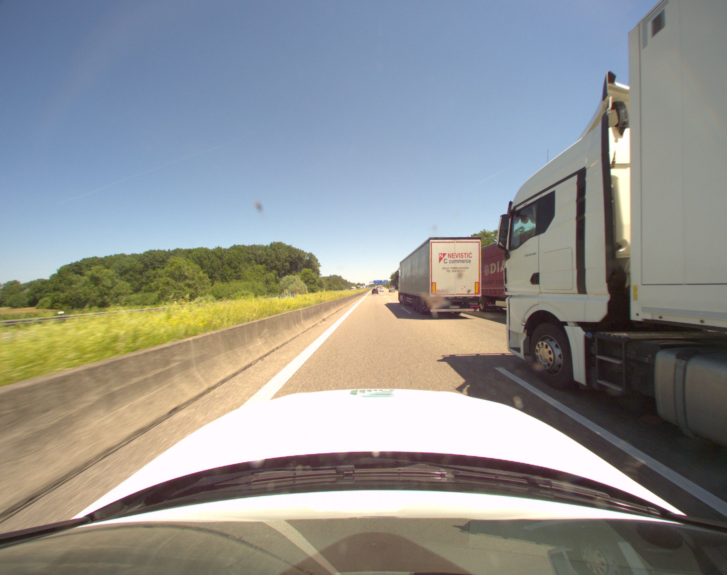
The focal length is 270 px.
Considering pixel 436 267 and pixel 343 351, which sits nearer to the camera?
pixel 343 351

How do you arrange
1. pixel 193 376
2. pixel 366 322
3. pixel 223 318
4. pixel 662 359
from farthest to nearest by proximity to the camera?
pixel 366 322 > pixel 223 318 > pixel 193 376 > pixel 662 359

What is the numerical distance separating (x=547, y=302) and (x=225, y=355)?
5545 mm

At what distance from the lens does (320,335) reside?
9.56 m

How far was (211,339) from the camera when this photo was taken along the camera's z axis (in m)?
4.63

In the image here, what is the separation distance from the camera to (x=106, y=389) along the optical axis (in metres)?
2.79

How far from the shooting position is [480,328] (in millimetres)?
10737

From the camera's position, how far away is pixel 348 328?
440 inches

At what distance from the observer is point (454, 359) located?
19.5 feet

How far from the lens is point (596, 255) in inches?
127

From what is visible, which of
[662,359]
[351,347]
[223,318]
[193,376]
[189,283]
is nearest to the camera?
[662,359]

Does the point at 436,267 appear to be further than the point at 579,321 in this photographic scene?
Yes

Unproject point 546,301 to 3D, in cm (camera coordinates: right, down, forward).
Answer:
(277, 24, 424)

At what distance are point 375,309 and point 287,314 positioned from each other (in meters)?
13.3

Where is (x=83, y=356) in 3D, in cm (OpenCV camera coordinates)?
(-318, 78, 303)

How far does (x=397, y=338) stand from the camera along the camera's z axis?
876 centimetres

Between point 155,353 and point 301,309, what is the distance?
7551 mm

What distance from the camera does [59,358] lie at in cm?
298

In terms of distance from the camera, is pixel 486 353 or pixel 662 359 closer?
pixel 662 359

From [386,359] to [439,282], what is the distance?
22.3 feet

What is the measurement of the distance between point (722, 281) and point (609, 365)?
135cm

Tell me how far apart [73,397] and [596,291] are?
5.53m

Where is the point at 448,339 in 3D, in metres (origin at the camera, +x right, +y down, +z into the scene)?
(2.45, 1.62, 8.32)
